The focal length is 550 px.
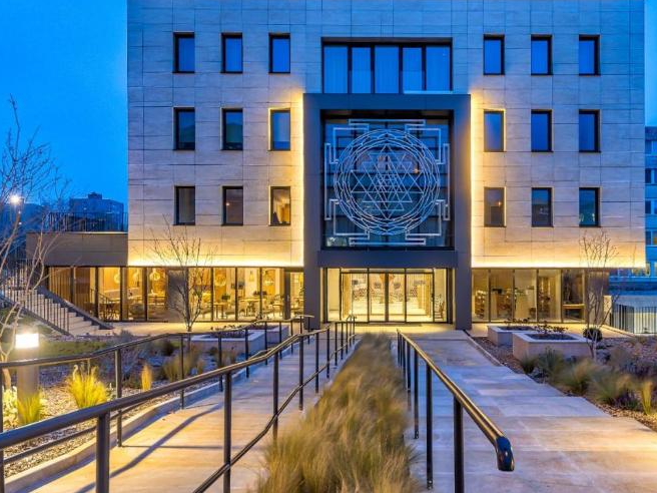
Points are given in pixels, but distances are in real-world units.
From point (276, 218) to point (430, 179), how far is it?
23.2ft

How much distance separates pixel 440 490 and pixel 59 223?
21206mm

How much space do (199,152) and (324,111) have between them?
5.92m

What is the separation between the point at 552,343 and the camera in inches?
577

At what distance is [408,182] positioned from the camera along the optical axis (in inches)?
937

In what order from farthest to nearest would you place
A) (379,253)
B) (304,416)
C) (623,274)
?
(623,274) → (379,253) → (304,416)

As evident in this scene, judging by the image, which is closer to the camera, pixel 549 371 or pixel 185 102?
pixel 549 371

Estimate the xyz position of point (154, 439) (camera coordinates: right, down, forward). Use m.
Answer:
(-2.02, 2.25, 6.63)

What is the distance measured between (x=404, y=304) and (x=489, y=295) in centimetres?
390

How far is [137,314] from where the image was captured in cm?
2590

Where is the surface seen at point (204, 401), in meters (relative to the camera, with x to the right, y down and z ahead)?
(-2.02, 2.53, 9.22)

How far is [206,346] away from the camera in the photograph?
1549 centimetres

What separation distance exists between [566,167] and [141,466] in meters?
22.9

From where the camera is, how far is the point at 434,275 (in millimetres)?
24854

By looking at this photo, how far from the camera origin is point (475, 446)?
6.63m

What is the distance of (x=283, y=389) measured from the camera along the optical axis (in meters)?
9.94

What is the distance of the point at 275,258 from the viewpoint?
24.6m

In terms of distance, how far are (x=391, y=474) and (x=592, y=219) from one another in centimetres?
2279

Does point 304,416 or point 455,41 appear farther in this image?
point 455,41

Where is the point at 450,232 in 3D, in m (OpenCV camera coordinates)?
(5.43, -0.62, 23.95)

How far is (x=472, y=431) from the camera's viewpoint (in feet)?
23.8

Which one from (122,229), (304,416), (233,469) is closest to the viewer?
(233,469)
